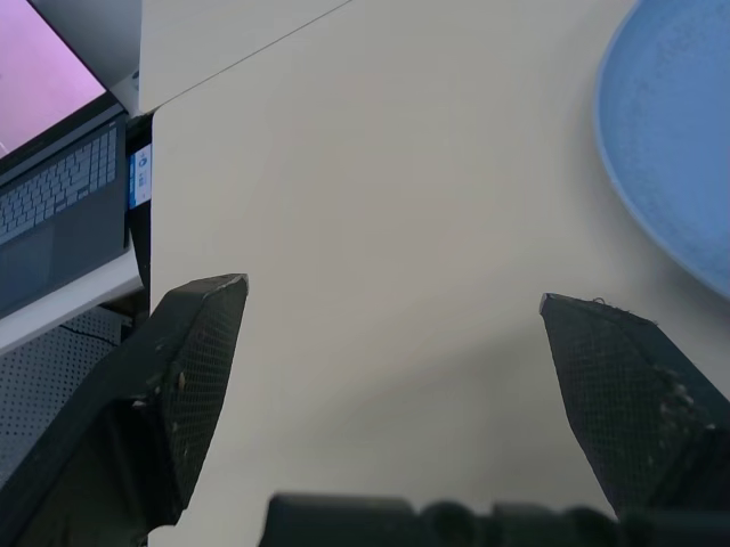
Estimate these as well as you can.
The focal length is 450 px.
blue plate pixel = (673, 138)
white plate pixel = white plate not found
